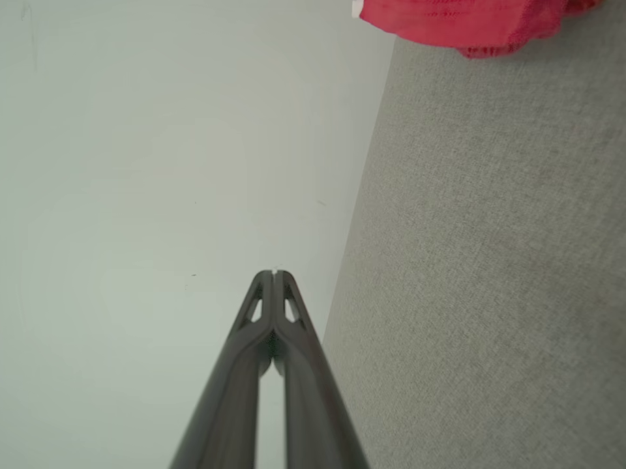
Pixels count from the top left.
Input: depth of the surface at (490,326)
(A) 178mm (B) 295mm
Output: A
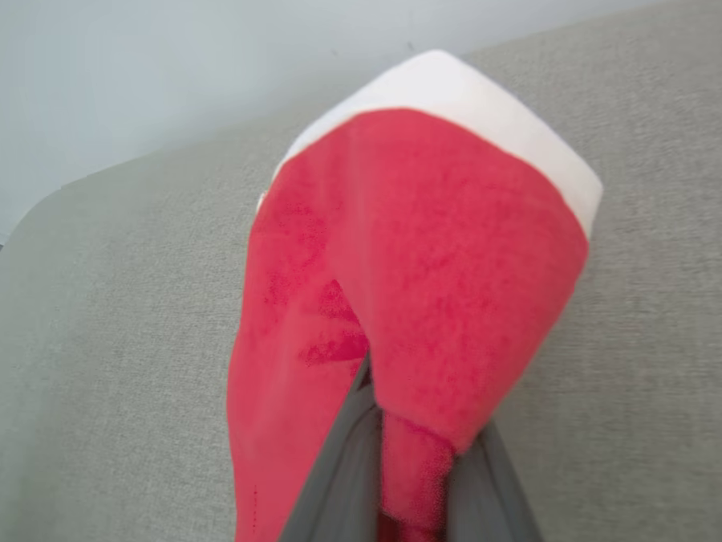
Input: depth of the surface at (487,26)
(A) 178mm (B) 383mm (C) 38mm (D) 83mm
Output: B
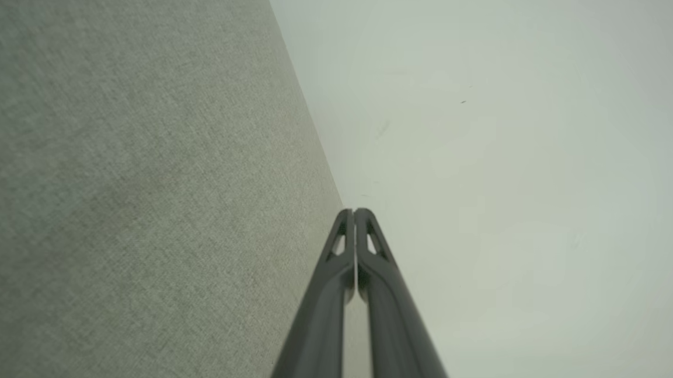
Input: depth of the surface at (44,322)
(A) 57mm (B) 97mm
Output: B
